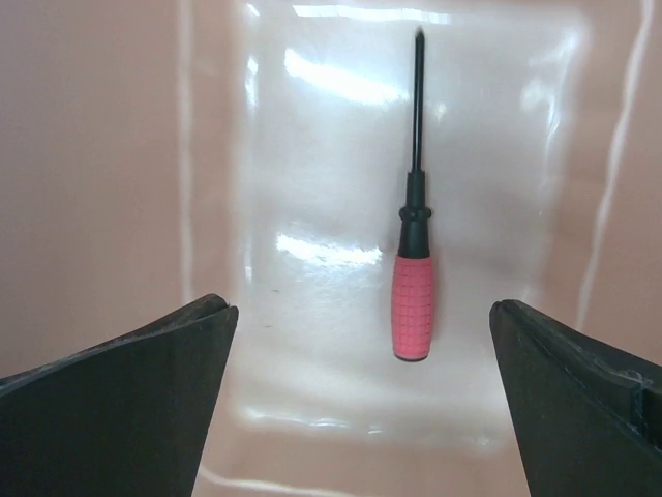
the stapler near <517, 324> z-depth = no stapler visible
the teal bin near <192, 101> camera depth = not in view
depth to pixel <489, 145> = 22 cm
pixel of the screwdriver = <415, 222>
